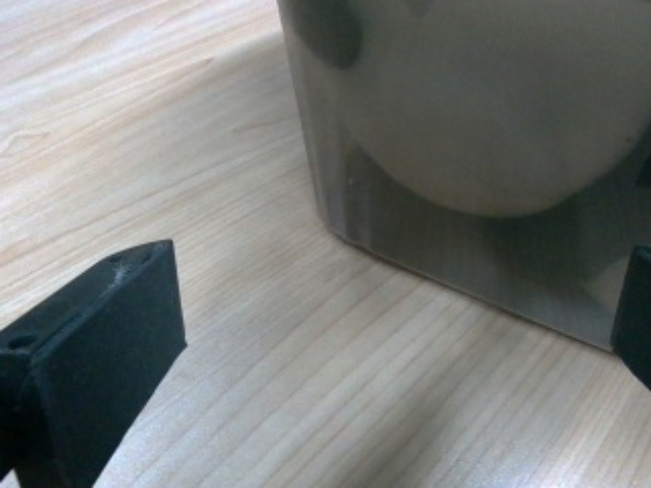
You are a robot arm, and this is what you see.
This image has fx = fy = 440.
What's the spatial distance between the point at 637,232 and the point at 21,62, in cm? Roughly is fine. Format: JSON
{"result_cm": 30}
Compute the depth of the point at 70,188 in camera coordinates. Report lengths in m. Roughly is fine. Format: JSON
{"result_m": 0.20}
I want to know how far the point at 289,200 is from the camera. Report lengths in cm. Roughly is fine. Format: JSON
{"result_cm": 19}
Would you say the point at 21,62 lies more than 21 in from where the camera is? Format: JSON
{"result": false}
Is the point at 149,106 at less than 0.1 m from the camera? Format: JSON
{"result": false}
